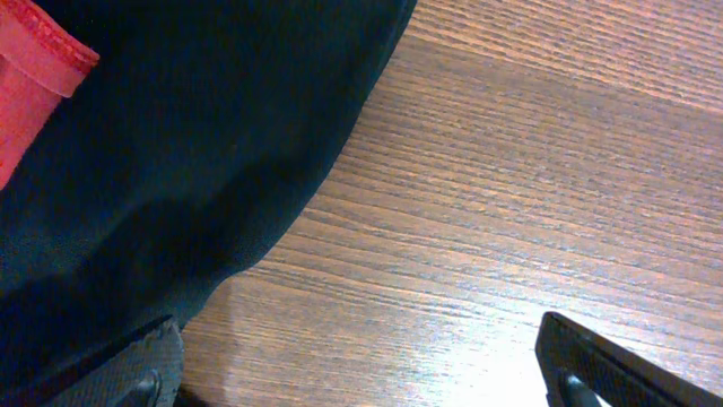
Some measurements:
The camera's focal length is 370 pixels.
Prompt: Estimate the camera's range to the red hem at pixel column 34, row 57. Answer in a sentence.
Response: The camera sees the red hem at pixel column 34, row 57 at a depth of 10.0 cm.

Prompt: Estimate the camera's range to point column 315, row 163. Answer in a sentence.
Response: The camera sees point column 315, row 163 at a depth of 13.2 cm.

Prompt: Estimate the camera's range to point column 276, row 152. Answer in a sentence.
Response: The camera sees point column 276, row 152 at a depth of 13.0 cm.

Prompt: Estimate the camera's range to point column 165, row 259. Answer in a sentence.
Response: The camera sees point column 165, row 259 at a depth of 12.4 cm.

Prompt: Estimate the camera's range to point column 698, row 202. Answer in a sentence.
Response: The camera sees point column 698, row 202 at a depth of 15.4 cm.

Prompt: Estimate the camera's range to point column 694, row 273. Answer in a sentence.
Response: The camera sees point column 694, row 273 at a depth of 15.8 cm.

